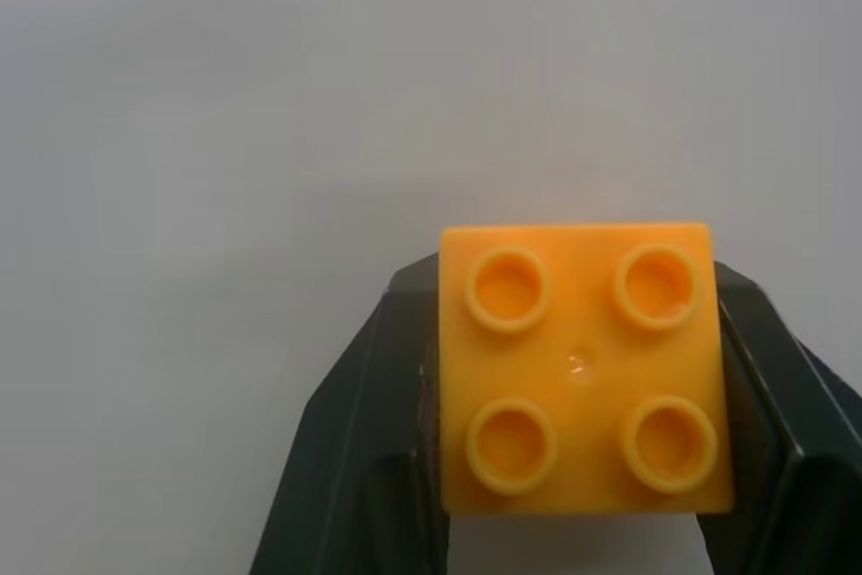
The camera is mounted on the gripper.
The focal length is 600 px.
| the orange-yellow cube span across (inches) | 1.3 |
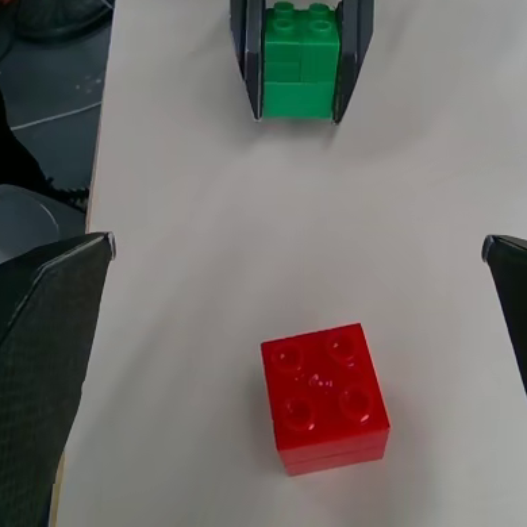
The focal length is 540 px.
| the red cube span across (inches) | 1.2 |
